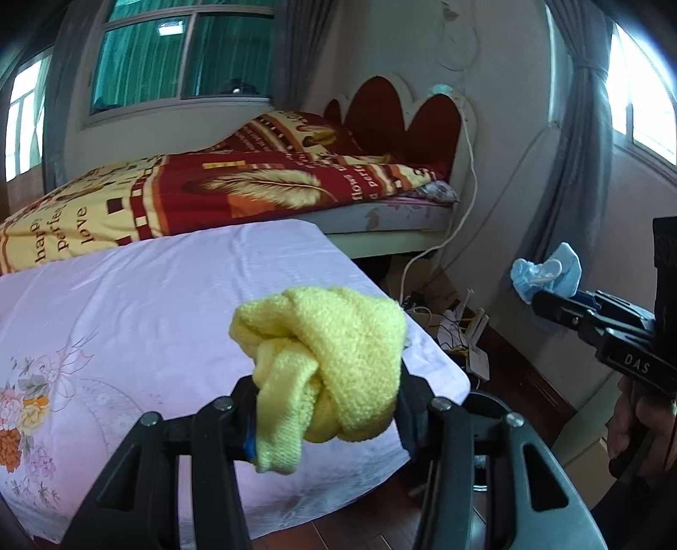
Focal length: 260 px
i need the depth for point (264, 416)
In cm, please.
approximately 7.3 centimeters

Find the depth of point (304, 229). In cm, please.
approximately 57.2 centimeters

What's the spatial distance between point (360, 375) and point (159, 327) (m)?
approximately 0.300 meters

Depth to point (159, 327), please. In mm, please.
approximately 274 millimeters

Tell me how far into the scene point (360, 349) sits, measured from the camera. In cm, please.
approximately 8.3 centimeters

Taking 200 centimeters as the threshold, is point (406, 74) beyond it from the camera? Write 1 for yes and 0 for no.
0

